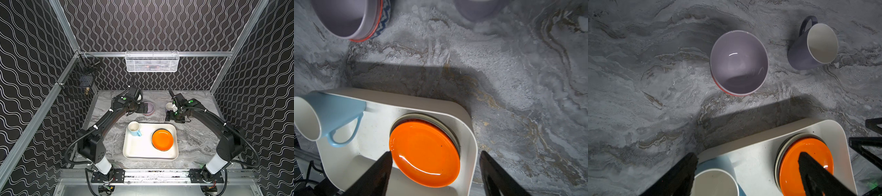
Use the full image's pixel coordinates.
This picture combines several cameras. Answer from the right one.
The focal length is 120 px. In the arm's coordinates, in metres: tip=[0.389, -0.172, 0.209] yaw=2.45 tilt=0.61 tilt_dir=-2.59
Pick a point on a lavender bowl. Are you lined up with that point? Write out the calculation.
Lavender bowl: pixel (738, 62)
Going straight down, the gripper lands at: (729, 123)
Gap right in the picture ≈ 0.019 m
Gap up in the picture ≈ 0.139 m
Picture right, in the arm's axes = (cos(yaw), sin(yaw)) = (cos(2.45), sin(2.45)) = (-0.770, 0.638)
Picture up, in the arm's axes = (-sin(yaw), cos(yaw)) = (-0.638, -0.770)
Move = gap right × picture right + gap up × picture up = 0.019 × (-0.770, 0.638) + 0.139 × (-0.638, -0.770) = (-0.103, -0.095) m
Goal = tip + move = (0.389, -0.172) + (-0.103, -0.095) = (0.286, -0.267) m
Distance to move = √((-0.103)² + (-0.095)²) = 0.140 m
Lined up (within 0.02 m)? 0.140 ≥ 0.02, so no
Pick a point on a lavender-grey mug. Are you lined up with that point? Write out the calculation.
Lavender-grey mug: pixel (805, 53)
Going straight down, the gripper lands at: (729, 123)
Gap right in the picture ≈ 0.167 m
Gap up in the picture ≈ 0.151 m
Picture right, in the arm's axes = (cos(yaw), sin(yaw)) = (cos(2.45), sin(2.45)) = (-0.770, 0.638)
Picture up, in the arm's axes = (-sin(yaw), cos(yaw)) = (-0.638, -0.770)
Move = gap right × picture right + gap up × picture up = 0.167 × (-0.770, 0.638) + 0.151 × (-0.638, -0.770) = (-0.225, -0.010) m
Goal = tip + move = (0.389, -0.172) + (-0.225, -0.010) = (0.164, -0.182) m
Distance to move = √((-0.225)² + (-0.010)²) = 0.225 m
Lined up (within 0.02 m)? 0.225 ≥ 0.02, so no
